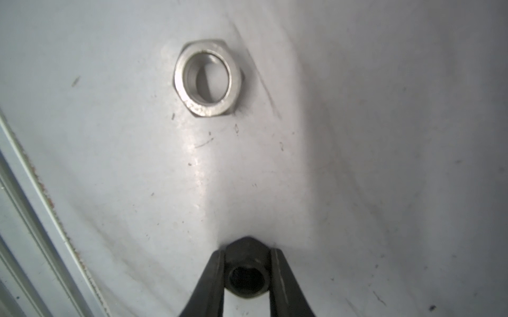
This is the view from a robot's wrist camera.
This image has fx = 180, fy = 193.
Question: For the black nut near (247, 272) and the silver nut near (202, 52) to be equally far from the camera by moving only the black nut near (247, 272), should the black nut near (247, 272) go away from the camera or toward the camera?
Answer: toward the camera

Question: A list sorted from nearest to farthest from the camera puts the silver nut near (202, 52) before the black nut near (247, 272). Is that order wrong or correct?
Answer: correct

